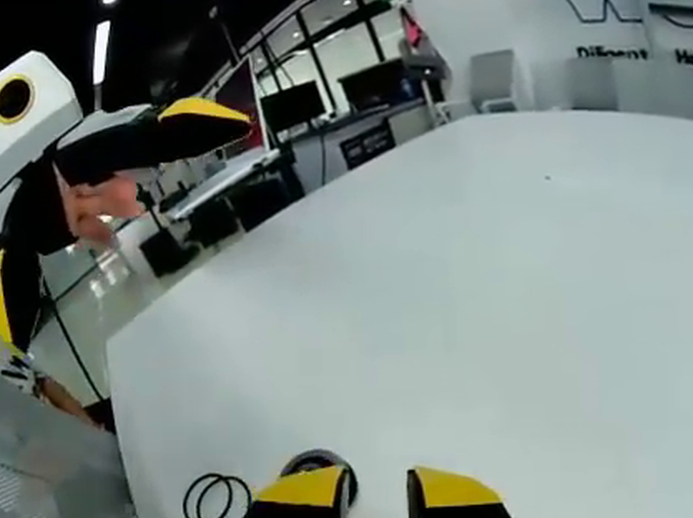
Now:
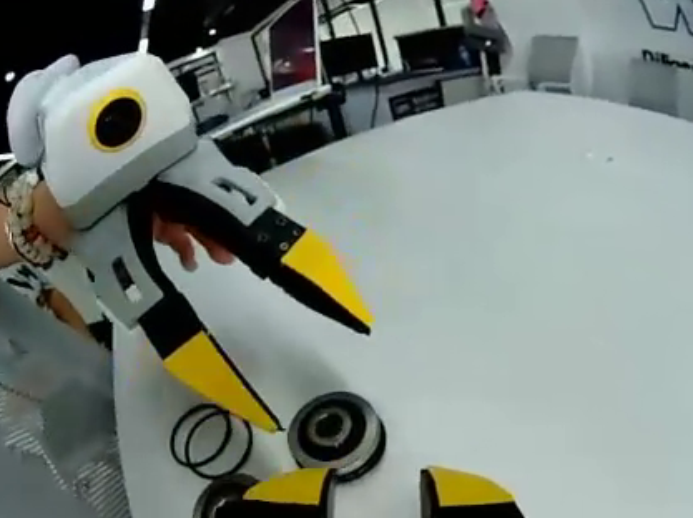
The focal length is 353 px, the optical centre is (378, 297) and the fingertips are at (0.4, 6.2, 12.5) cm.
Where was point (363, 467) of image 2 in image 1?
[349, 502]
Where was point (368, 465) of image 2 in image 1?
[350, 502]
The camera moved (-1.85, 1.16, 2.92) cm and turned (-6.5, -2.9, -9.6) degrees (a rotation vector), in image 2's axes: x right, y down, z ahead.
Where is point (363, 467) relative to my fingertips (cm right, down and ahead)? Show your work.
Same point in image 1: (349, 502)
Lens distortion: too large to triangulate
Estimated depth ≈ 13.5 cm
Right of the camera ≈ -0.6 cm
Down from the camera ≈ 7.1 cm
Offset = (right, down, depth) - fingertips = (-0.6, 7.1, 13.5) - (0.4, 6.2, 12.5) = (-1.0, 0.9, 1.0) cm
Would the fingertips close on that exact spot? maybe
